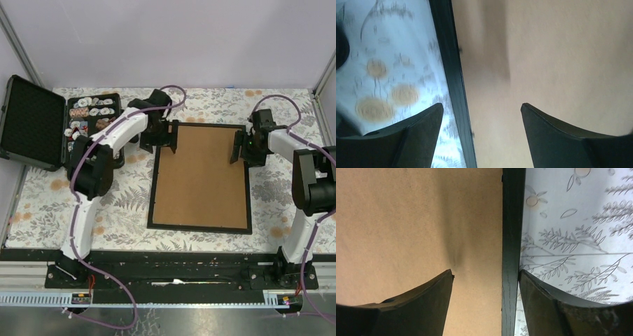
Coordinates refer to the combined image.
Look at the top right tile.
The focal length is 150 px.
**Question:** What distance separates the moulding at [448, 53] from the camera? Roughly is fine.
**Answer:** Around 15 centimetres.

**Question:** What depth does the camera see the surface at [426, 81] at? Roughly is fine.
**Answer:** 16 centimetres or so.

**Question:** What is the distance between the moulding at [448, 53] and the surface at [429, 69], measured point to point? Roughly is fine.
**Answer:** 3 centimetres

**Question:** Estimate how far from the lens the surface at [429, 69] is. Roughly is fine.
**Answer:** Depth: 16 centimetres.

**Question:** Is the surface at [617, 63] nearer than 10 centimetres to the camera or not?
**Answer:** no

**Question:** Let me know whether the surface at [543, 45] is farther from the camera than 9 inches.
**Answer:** no

